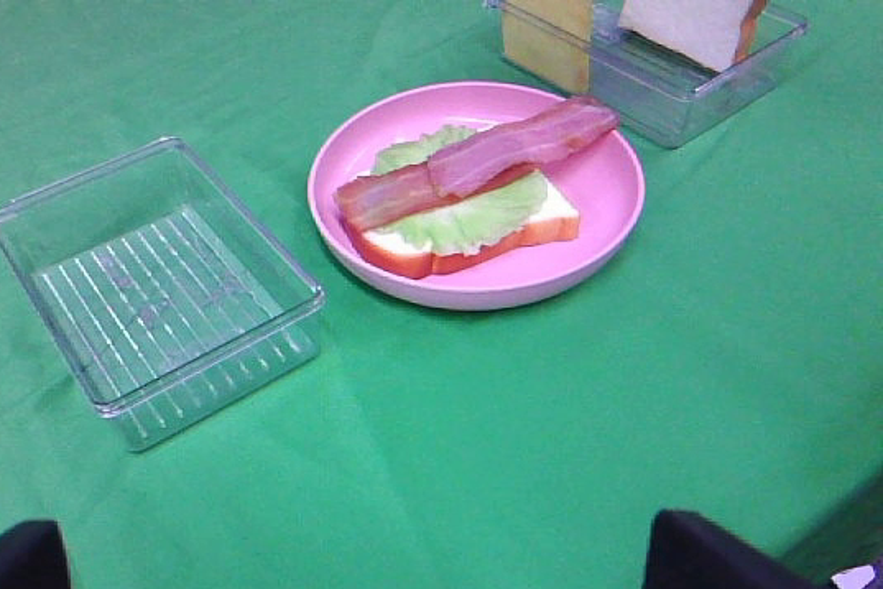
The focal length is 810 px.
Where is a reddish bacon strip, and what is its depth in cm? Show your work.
Position in the image: (505, 152)
Edge pixels: (342, 214), (612, 113)
Span in pixels = sqrt((612 - 342)^2 + (214 - 113)^2) = 288 px
Physical span ≈ 19.1 cm
Depth = focal length * physical span / span in pixels = 810 * 19.1 / 288 = 53.7 cm
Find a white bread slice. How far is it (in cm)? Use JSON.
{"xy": [712, 32], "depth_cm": 60.8}
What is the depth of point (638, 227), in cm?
52.3
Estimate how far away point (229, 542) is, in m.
0.399
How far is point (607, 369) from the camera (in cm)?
45.1
